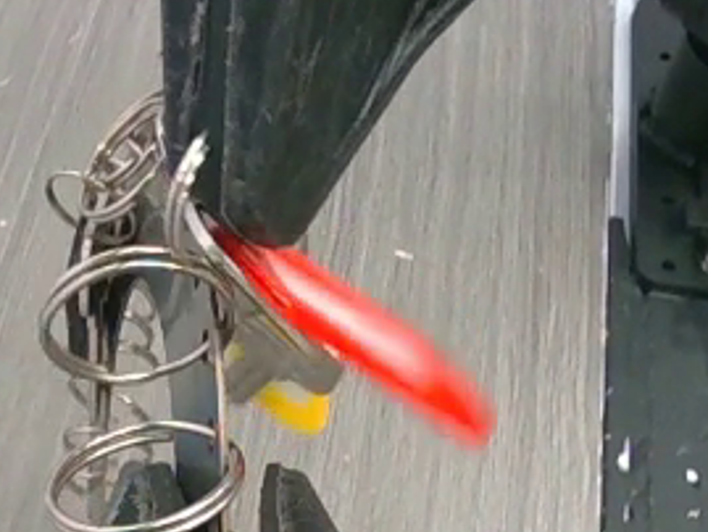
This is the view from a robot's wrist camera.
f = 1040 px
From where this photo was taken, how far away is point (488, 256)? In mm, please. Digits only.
498
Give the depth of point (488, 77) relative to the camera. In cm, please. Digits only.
56.9
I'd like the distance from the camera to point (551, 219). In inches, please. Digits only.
20.3
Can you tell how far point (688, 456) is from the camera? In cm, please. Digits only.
44.5
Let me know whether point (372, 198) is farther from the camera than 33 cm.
yes
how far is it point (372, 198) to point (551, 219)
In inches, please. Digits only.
3.4
